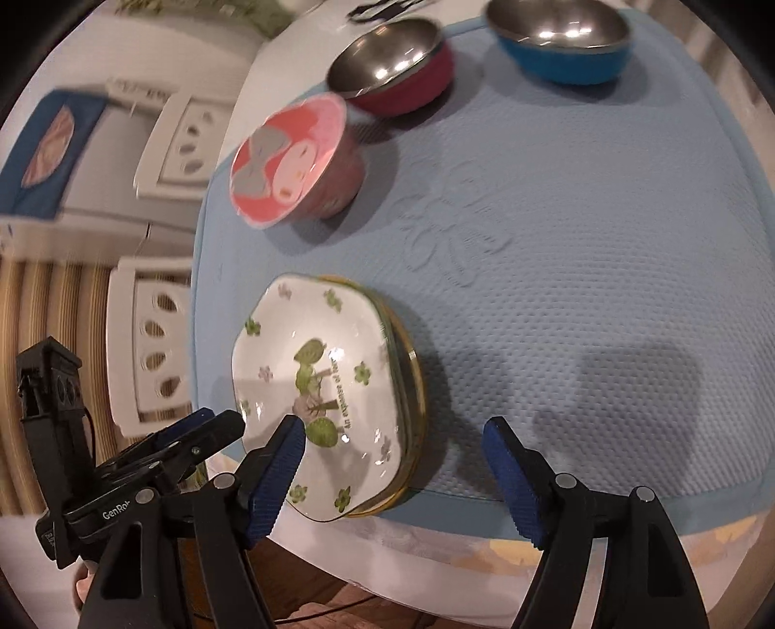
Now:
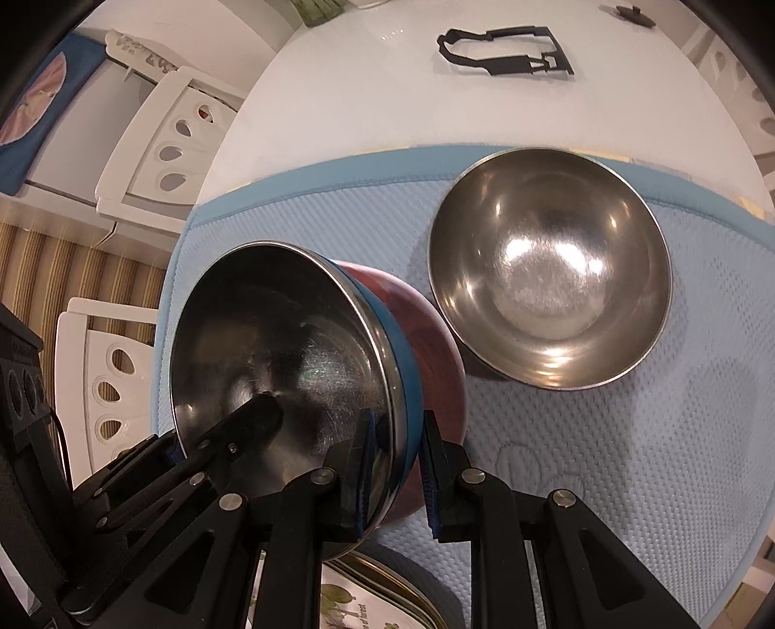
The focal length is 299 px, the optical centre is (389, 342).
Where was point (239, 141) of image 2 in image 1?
[238, 122]
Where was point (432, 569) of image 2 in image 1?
[388, 283]
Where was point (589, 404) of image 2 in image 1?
[460, 116]
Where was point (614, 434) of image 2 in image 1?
[489, 123]
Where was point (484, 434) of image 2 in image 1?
[395, 161]
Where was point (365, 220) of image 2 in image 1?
hidden
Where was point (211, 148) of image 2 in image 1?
[218, 140]
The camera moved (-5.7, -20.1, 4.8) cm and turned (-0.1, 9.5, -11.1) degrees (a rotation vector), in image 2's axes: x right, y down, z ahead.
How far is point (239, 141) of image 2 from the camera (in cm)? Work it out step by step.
Match in image 1: (238, 122)
Lens distortion: too large to triangulate
Depth by eye ~ 31.6 cm
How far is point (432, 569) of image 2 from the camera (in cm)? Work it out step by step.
Match in image 1: (388, 283)
Lens distortion: too large to triangulate
Depth by eye ~ 16.0 cm
